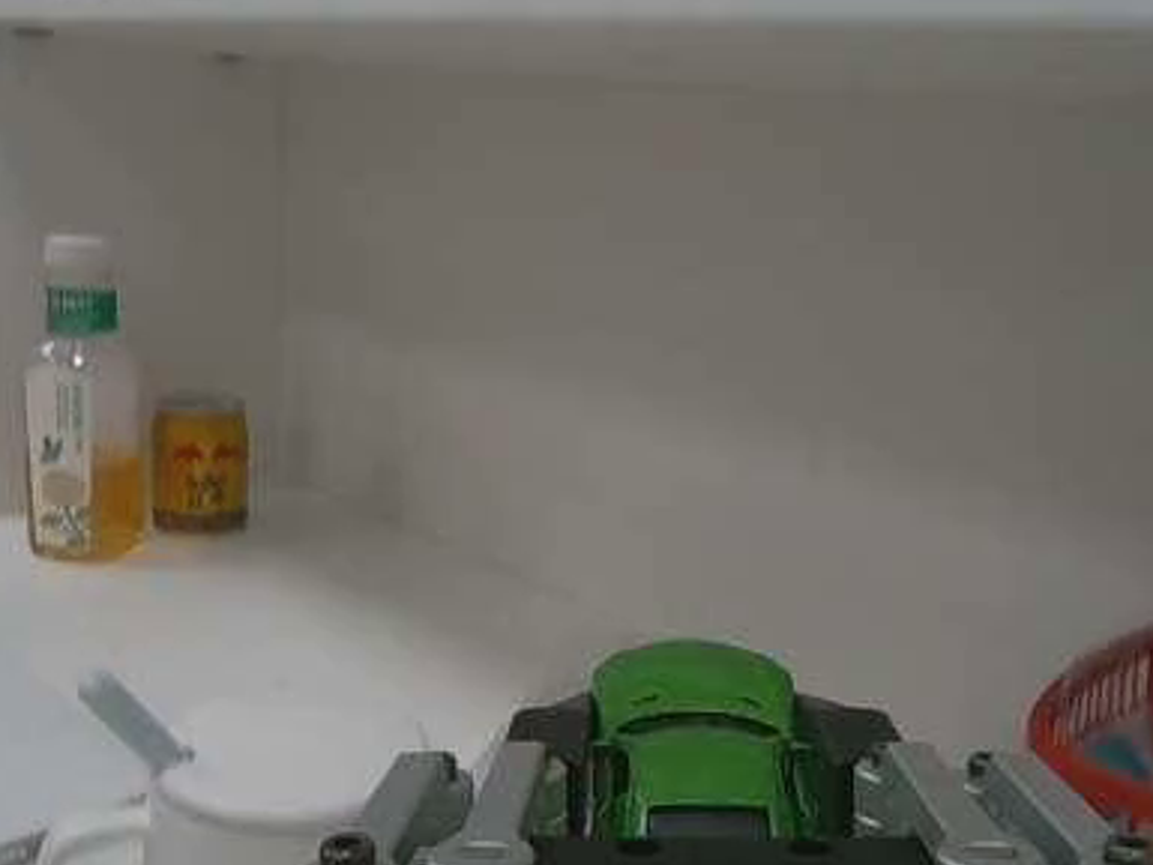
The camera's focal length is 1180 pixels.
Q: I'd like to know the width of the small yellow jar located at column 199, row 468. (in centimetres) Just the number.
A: 6.4
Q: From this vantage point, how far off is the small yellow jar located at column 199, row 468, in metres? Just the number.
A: 0.798
